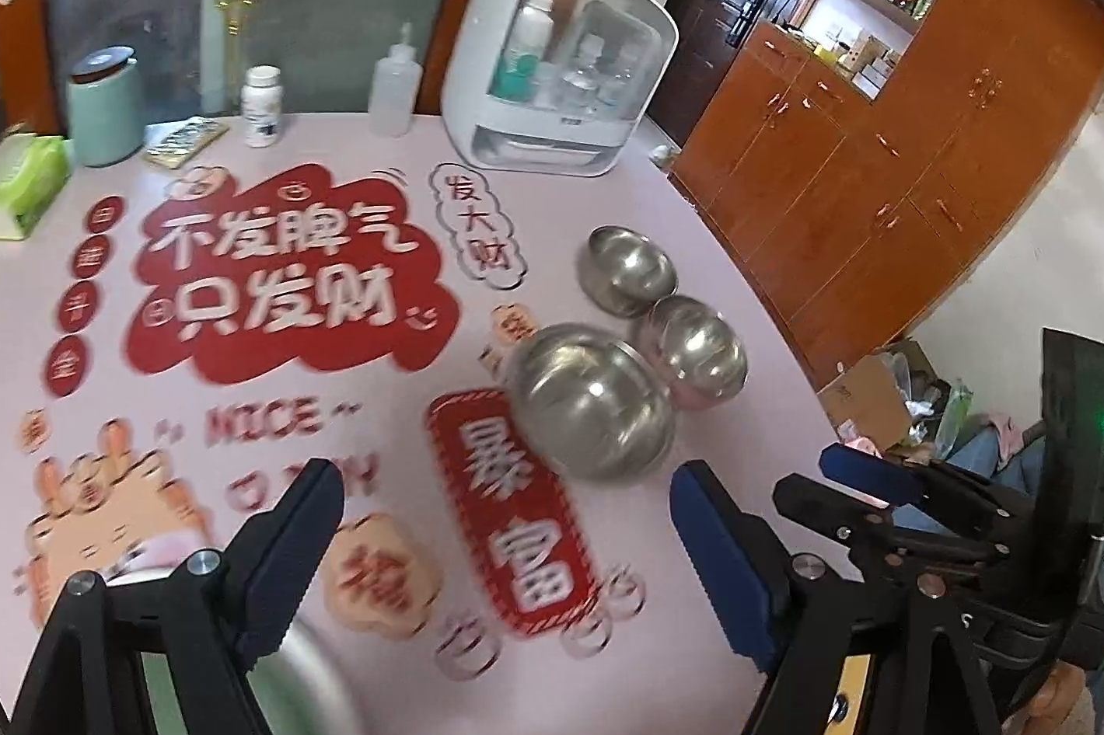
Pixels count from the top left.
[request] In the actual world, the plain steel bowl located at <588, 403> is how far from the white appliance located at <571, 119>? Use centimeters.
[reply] Roughly 36.8 cm in a straight line.
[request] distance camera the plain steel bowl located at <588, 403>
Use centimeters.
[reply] 44.2 cm.
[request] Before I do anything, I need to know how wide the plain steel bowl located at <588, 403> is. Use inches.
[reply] I'd say 6.0 in.
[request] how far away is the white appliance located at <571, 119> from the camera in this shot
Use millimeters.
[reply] I'd say 569 mm.
